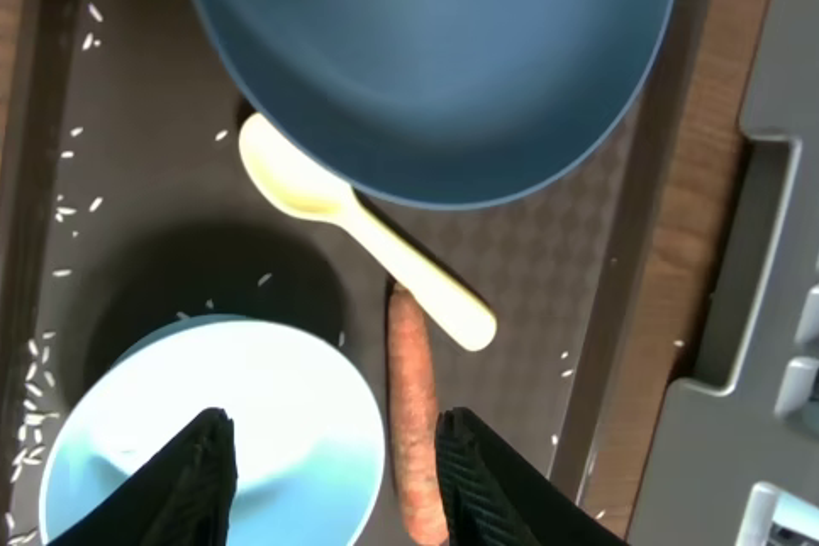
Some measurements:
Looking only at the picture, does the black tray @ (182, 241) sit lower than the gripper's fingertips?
No.

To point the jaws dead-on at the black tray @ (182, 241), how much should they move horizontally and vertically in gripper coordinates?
5.8cm left and 2.4cm down.

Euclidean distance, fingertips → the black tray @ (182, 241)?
13.9cm.

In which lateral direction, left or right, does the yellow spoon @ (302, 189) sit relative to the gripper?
Left.

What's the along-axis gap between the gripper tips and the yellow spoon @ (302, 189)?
13.8cm.

